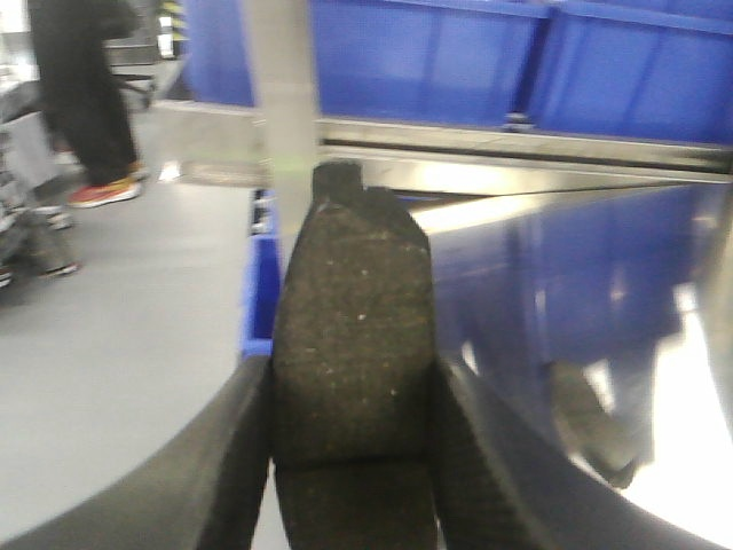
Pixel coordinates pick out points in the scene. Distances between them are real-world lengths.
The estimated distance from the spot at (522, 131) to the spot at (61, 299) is 160 cm.
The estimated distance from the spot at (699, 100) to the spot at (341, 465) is 85 cm.
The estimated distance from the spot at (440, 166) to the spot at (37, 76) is 195 cm.
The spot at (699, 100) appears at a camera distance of 78 cm.
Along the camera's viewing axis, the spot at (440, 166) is 70 cm out.
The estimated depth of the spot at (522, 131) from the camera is 74 cm.
